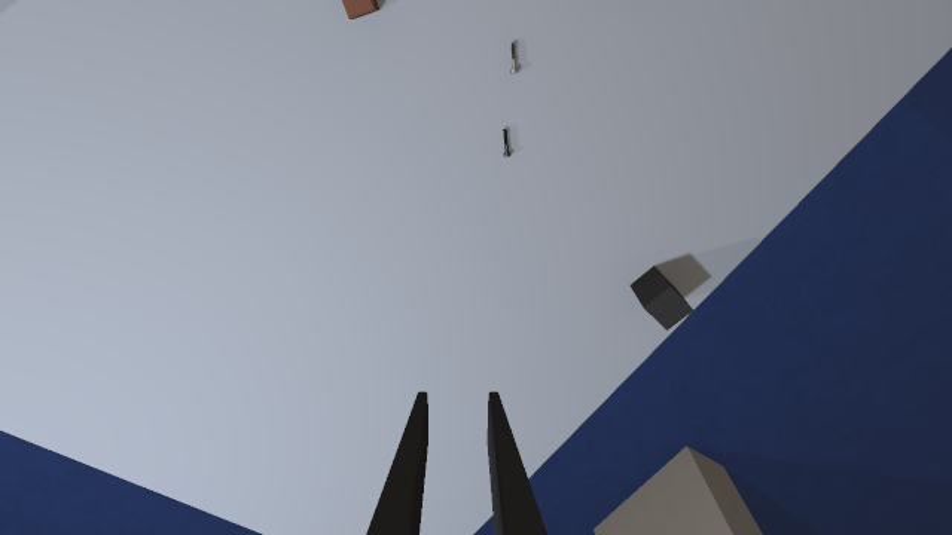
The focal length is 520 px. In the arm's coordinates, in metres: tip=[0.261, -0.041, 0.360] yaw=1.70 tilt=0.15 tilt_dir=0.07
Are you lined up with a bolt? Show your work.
Bolt: pixel (506, 144)
Going straight down, the gripper lands at: (463, 145)
Offset right in the image ≈ 0.031 m
Offset up in the image ≈ 0.002 m
Image right, in the arm's axes = (cos(yaw), sin(yaw)) = (cos(1.70), sin(1.70)) = (-0.129, 0.992)
Image up, in the arm's axes = (-sin(yaw), cos(yaw)) = (-0.992, -0.129)
Move = offset right × image right + offset up × image up = 0.031 × (-0.129, 0.992) + 0.002 × (-0.992, -0.129) = (-0.006, 0.030) m
New position = tip + move = (0.261, -0.041) + (-0.006, 0.030) = (0.255, -0.011) m
Distance to move = √((-0.006)² + 0.030²) = 0.031 m
Lined up (within 0.02 m)? 0.031 ≥ 0.02, so no
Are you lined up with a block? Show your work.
Block: pixel (661, 297)
Going straight down, the gripper lands at: (463, 145)
Offset right in the image ≈ 0.148 m
Offset up in the image ≈ -0.103 m
Image right, in the arm's axes = (cos(yaw), sin(yaw)) = (cos(1.70), sin(1.70)) = (-0.129, 0.992)
Image up, in the arm's axes = (-sin(yaw), cos(yaw)) = (-0.992, -0.129)
Move = offset right × image right + offset up × image up = 0.148 × (-0.129, 0.992) + (-0.103) × (-0.992, -0.129) = (0.083, 0.160) m
New position = tip + move = (0.261, -0.041) + (0.083, 0.160) = (0.344, 0.119) m
Distance to move = √(0.083² + 0.160²) = 0.180 m
Lined up (within 0.02 m)? 0.180 ≥ 0.02, so no
